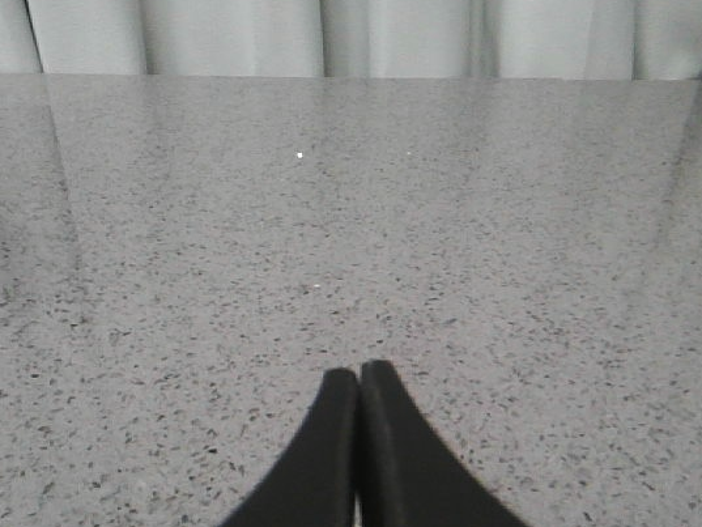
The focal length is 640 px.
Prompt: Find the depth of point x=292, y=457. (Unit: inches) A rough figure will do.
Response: 3 inches

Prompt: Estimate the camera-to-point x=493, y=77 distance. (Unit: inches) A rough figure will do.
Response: 24 inches

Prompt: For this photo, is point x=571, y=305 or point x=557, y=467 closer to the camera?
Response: point x=557, y=467

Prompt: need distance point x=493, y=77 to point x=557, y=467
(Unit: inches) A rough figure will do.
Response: 19 inches

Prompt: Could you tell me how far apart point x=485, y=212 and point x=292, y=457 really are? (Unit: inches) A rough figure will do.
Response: 11 inches

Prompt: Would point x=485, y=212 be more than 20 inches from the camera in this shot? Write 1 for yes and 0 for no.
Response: 0

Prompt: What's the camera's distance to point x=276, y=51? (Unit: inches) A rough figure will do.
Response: 24 inches

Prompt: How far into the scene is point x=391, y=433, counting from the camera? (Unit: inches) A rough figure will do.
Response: 3 inches

